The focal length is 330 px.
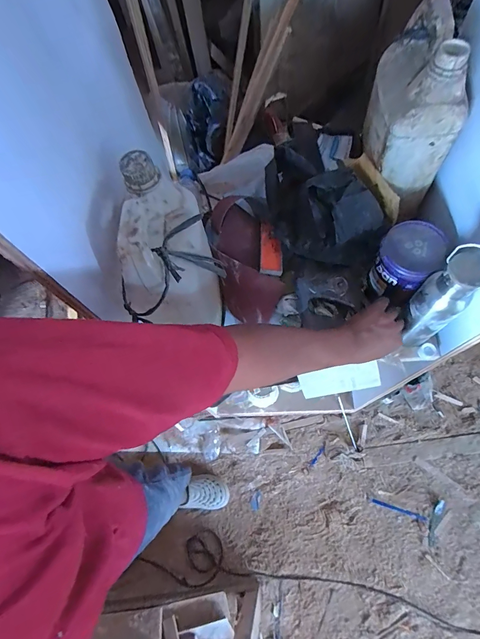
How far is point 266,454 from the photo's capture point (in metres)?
1.33

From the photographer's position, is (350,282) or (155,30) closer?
(350,282)

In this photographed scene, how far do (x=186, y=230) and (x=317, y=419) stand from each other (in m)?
1.12

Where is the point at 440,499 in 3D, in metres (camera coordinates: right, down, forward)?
(0.783, 0.705, 1.192)

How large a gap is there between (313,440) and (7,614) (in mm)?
1269

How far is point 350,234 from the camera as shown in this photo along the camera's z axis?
57.9cm

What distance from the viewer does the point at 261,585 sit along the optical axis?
1.11m

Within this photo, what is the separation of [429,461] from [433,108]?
1.25 metres

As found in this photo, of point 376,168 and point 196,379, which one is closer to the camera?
point 196,379

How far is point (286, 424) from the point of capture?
1.35 meters

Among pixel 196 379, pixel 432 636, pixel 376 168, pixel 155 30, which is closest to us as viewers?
pixel 196 379

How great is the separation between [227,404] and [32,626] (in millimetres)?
1116

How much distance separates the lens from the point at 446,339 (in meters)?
0.60

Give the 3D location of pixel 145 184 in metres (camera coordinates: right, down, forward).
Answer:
(-0.118, -0.168, 0.444)

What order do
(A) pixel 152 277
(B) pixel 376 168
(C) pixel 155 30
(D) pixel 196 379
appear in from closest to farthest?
1. (D) pixel 196 379
2. (A) pixel 152 277
3. (B) pixel 376 168
4. (C) pixel 155 30

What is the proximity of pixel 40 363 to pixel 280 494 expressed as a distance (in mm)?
1294

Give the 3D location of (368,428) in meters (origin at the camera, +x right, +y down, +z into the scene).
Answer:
(0.537, 0.459, 1.315)

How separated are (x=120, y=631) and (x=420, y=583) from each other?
3.486ft

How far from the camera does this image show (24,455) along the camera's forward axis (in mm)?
180

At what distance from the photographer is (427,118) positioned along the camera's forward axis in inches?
20.03

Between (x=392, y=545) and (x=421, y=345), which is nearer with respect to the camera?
(x=421, y=345)

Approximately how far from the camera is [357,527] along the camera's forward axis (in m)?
1.18

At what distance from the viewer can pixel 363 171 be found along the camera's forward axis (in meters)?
0.59
